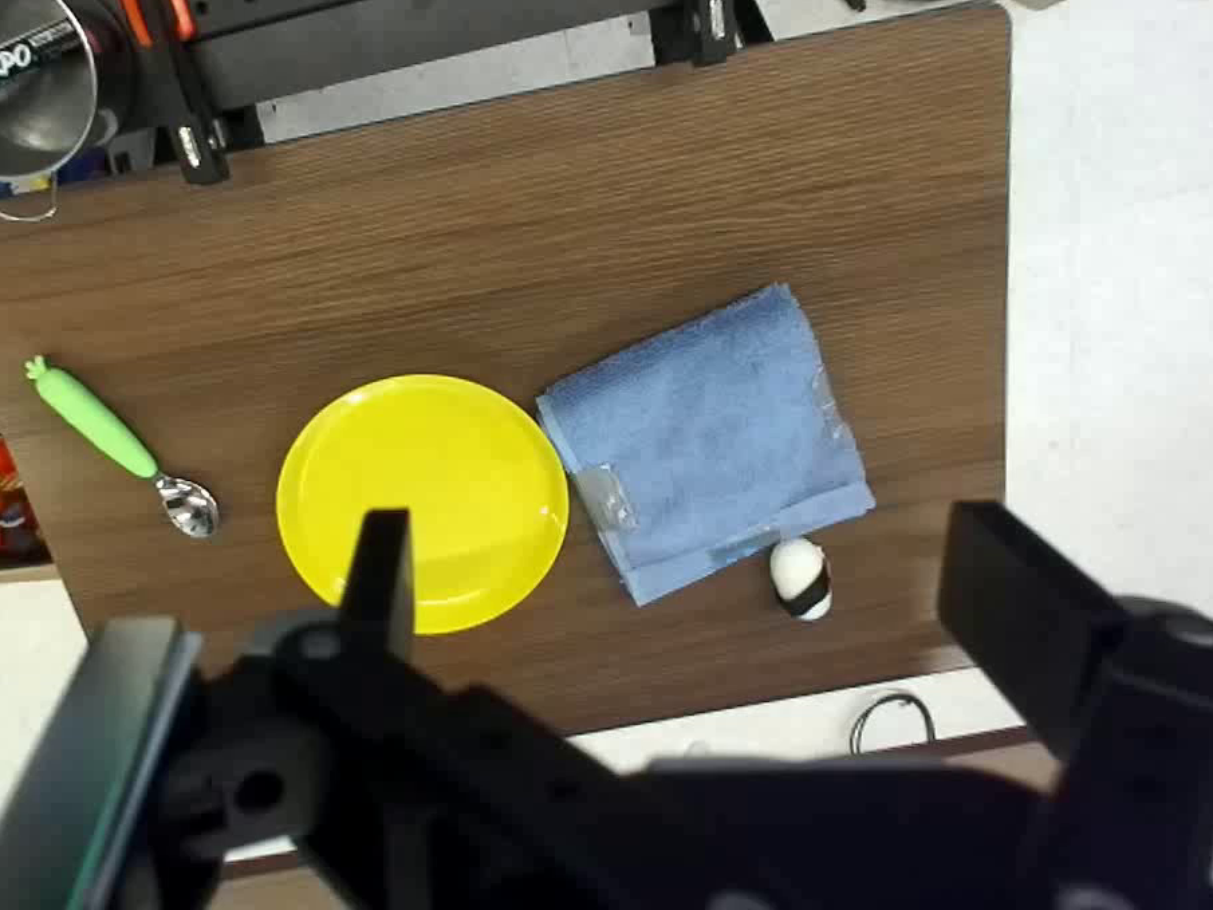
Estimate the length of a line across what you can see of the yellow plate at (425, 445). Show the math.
Actual size ≈ 18.5 cm
Edges: (287, 455), (560, 546)
Size in the image = √((560 − 287)² + (546 − 455)²) = 288 px
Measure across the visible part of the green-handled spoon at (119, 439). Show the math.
Actual size ≈ 14.9 cm
Edges: (34, 359), (215, 530)
Size in the image = √((215 − 34)² + (530 − 359)²) = 249 px
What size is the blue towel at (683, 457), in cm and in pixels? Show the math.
Actual size ≈ 16.8 cm
Edges: (583, 502), (829, 393)
Size in the image = √((829 − 583)² + (502 − 393)²) = 269 px
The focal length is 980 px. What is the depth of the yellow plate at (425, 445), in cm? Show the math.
Distance = focal length × actual size / size in the image = 980 × 18.5 / 288 = 63.0 cm
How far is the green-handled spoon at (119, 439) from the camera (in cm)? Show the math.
Distance = focal length × actual size / size in the image = 980 × 14.9 / 249 = 58.6 cm
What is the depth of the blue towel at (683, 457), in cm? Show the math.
Distance = focal length × actual size / size in the image = 980 × 16.8 / 269 = 61.2 cm
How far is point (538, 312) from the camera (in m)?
0.600
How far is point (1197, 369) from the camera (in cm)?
141.1
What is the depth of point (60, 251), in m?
0.573
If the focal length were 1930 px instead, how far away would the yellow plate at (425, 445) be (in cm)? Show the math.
Distance = focal length × actual size / size in the image = 1930 × 18.5 / 288 = 124.0 cm
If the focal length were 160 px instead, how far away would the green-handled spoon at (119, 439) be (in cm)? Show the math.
Distance = focal length × actual size / size in the image = 160 × 14.9 / 249 = 9.6 cm
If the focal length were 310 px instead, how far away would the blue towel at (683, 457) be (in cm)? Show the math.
Distance = focal length × actual size / size in the image = 310 × 16.8 / 269 = 19.4 cm
